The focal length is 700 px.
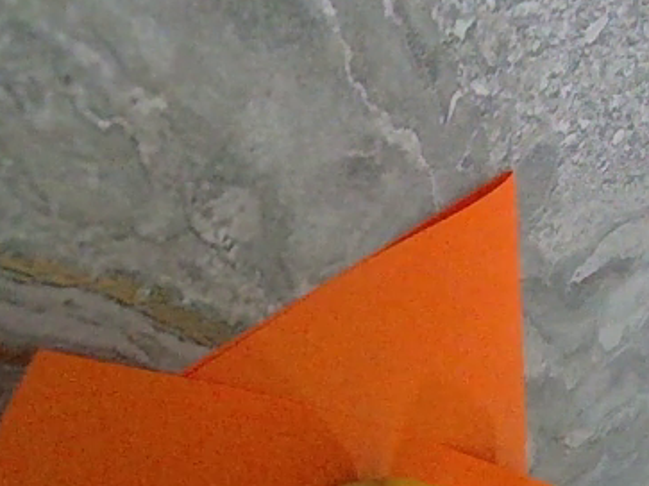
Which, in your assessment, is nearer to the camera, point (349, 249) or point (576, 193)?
point (349, 249)

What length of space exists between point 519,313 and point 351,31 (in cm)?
5.3

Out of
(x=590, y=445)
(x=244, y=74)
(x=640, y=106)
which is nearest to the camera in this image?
(x=244, y=74)

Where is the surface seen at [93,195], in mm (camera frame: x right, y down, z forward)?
(-18, -4, 56)

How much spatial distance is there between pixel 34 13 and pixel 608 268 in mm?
102

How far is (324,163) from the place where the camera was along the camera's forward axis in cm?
7.1

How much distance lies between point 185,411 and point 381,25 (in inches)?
1.67

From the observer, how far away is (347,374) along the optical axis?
8.0 centimetres

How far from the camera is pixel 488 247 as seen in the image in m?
0.09

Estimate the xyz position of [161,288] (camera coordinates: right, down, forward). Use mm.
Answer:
(-14, 4, 63)

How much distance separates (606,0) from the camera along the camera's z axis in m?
0.10

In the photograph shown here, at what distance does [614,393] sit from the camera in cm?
13.9

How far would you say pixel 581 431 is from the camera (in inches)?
5.25

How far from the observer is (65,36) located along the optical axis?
0.169ft

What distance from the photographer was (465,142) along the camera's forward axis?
85mm

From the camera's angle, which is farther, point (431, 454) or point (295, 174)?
point (431, 454)

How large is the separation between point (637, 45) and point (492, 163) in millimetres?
37

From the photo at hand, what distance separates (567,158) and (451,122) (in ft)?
0.09

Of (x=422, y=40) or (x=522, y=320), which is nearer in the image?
(x=422, y=40)

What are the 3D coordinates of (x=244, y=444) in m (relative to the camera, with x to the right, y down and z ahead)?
(-0.008, 0.021, 0.072)

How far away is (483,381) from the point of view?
0.327 feet

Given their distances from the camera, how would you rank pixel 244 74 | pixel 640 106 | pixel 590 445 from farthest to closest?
1. pixel 590 445
2. pixel 640 106
3. pixel 244 74
